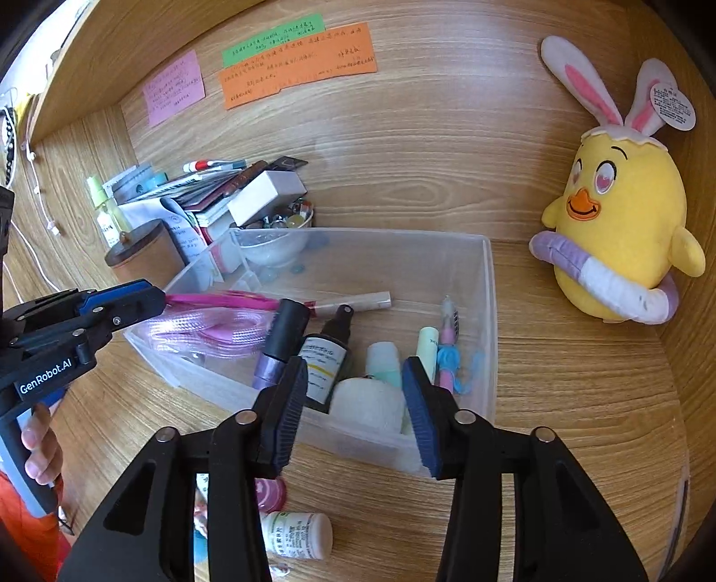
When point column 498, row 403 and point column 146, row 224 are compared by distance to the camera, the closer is point column 498, row 403.
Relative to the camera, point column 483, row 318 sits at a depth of 14.6 cm.
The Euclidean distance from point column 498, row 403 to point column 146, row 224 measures 41.5 cm.
